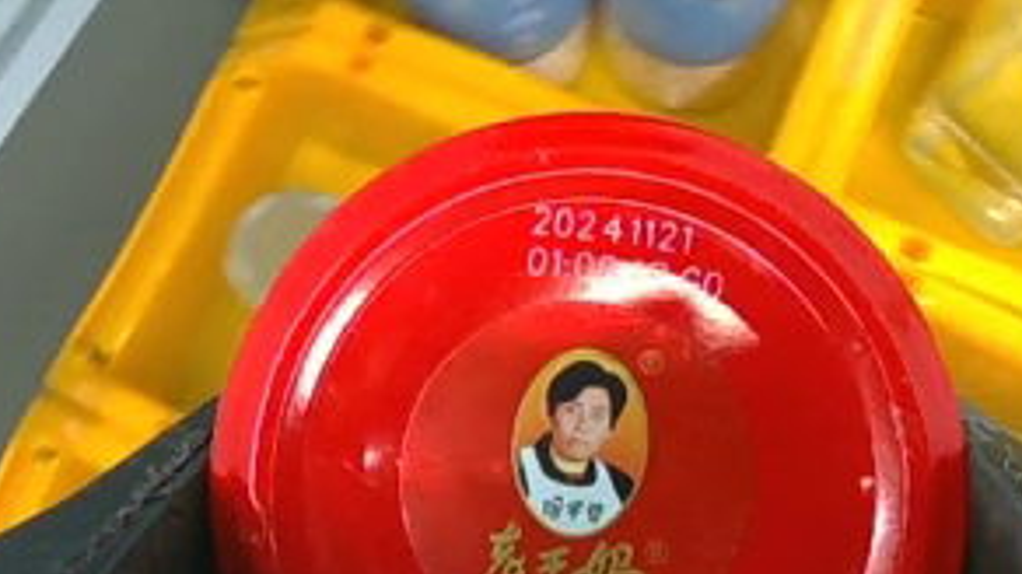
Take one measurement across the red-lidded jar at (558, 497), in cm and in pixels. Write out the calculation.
True size ≈ 6.4 cm
Edge pixels: (215, 497), (964, 497)
Apparent size = 964 - 215 = 749 px
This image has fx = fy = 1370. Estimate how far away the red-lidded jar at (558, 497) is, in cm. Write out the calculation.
Depth = focal length × true size / apparent size = 1370 × 6.4 / 749 = 11.7 cm
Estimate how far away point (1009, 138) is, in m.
0.41
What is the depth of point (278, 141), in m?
0.43
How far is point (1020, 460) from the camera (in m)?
0.12
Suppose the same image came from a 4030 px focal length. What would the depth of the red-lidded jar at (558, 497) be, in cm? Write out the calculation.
Depth = focal length × true size / apparent size = 4030 × 6.4 / 749 = 34.4 cm
